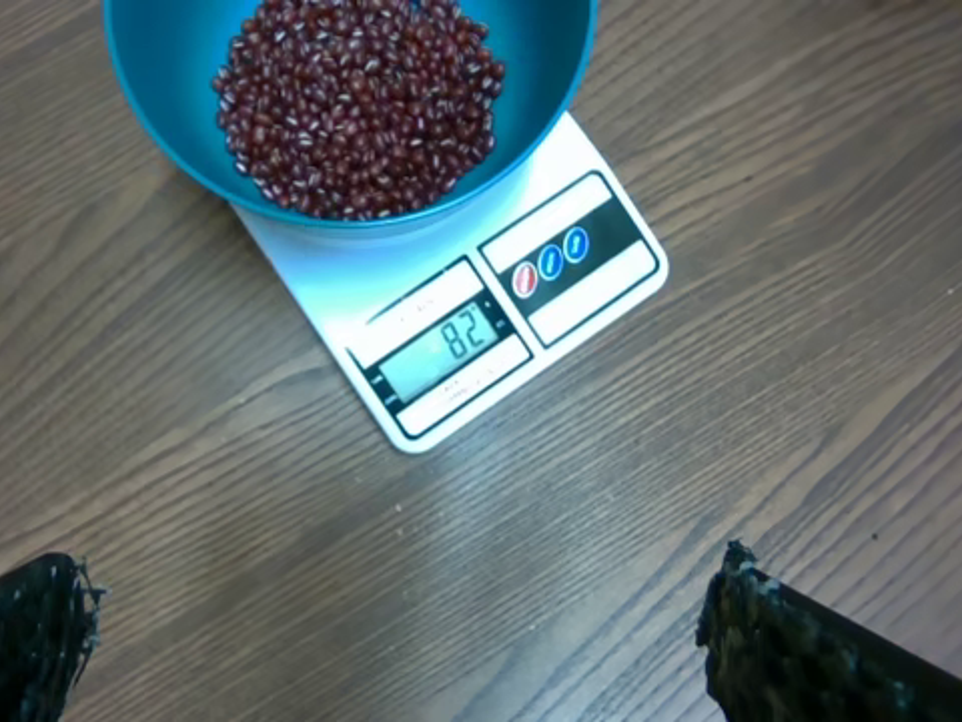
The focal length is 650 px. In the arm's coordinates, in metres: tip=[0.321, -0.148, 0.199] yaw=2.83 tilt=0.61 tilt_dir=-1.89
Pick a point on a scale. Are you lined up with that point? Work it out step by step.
Scale: pixel (451, 299)
Going straight down, the gripper lands at: (396, 505)
Offset right in the image ≈ 0.023 m
Offset up in the image ≈ 0.091 m
Image right, in the arm's axes = (cos(yaw), sin(yaw)) = (cos(2.83), sin(2.83)) = (-0.952, 0.307)
Image up, in the arm's axes = (-sin(yaw), cos(yaw)) = (-0.307, -0.952)
Move = offset right × image right + offset up × image up = 0.023 × (-0.952, 0.307) + 0.091 × (-0.307, -0.952) = (-0.050, -0.080) m
Target = tip + move = (0.321, -0.148) + (-0.050, -0.080) = (0.271, -0.228) m
Distance to move = √((-0.050)² + (-0.080)²) = 0.094 m
Lined up (within 0.02 m)? 0.094 ≥ 0.02, so no
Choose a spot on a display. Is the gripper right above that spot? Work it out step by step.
Display: pixel (461, 337)
Going straight down, the gripper lands at: (396, 505)
Offset right in the image ≈ 0.029 m
Offset up in the image ≈ 0.074 m
Image right, in the arm's axes = (cos(yaw), sin(yaw)) = (cos(2.83), sin(2.83)) = (-0.952, 0.307)
Image up, in the arm's axes = (-sin(yaw), cos(yaw)) = (-0.307, -0.952)
Move = offset right × image right + offset up × image up = 0.029 × (-0.952, 0.307) + 0.074 × (-0.307, -0.952) = (-0.050, -0.062) m
Target = tip + move = (0.321, -0.148) + (-0.050, -0.062) = (0.271, -0.210) m
Distance to move = √((-0.050)² + (-0.062)²) = 0.080 m
Lined up (within 0.02 m)? 0.080 ≥ 0.02, so no
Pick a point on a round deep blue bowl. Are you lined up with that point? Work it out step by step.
Round deep blue bowl: pixel (167, 33)
Going straight down, the gripper lands at: (396, 505)
Offset right in the image ≈ -0.090 m
Offset up in the image ≈ 0.181 m
Image right, in the arm's axes = (cos(yaw), sin(yaw)) = (cos(2.83), sin(2.83)) = (-0.952, 0.307)
Image up, in the arm's axes = (-sin(yaw), cos(yaw)) = (-0.307, -0.952)
Move = offset right × image right + offset up × image up = -0.090 × (-0.952, 0.307) + 0.181 × (-0.307, -0.952) = (0.030, -0.200) m
Target = tip + move = (0.321, -0.148) + (0.030, -0.200) = (0.351, -0.348) m
Distance to move = √(0.030² + (-0.200)²) = 0.202 m
Lined up (within 0.02 m)? 0.202 ≥ 0.02, so no
